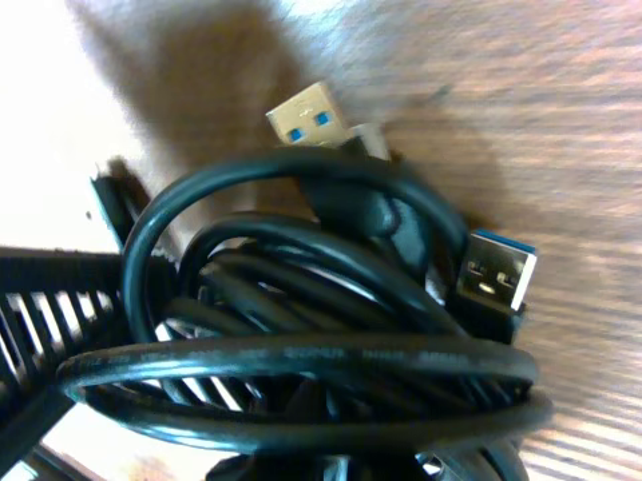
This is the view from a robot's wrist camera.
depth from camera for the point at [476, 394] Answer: 77mm.
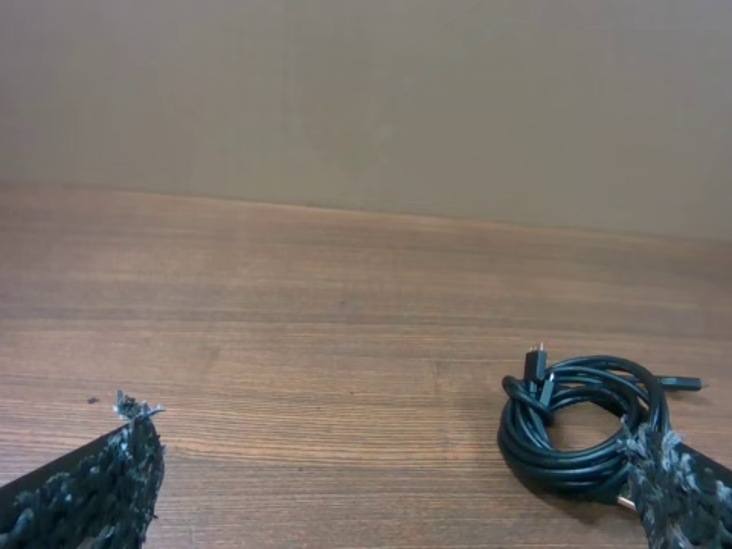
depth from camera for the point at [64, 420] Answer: 311mm.
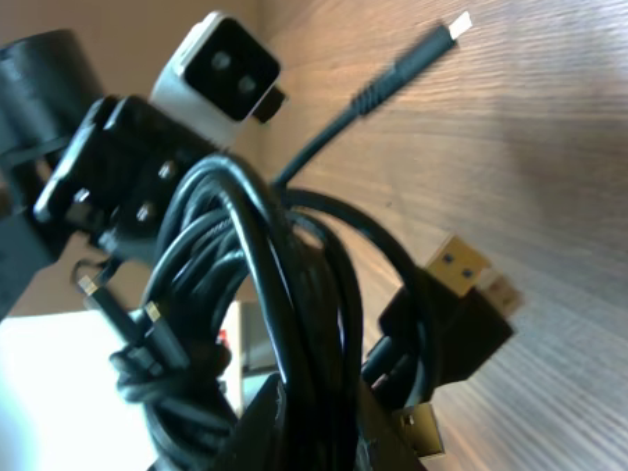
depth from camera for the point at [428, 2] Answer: 310mm.
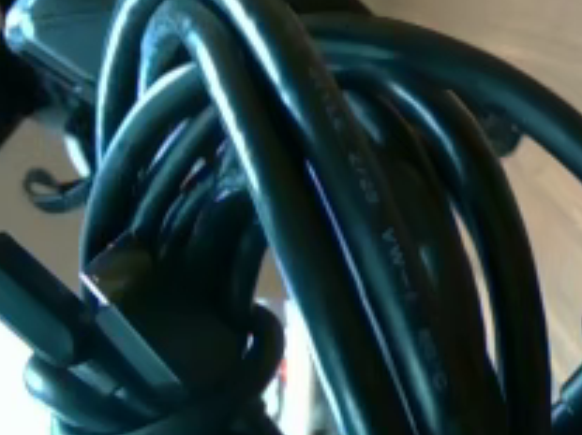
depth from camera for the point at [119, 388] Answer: 143mm.
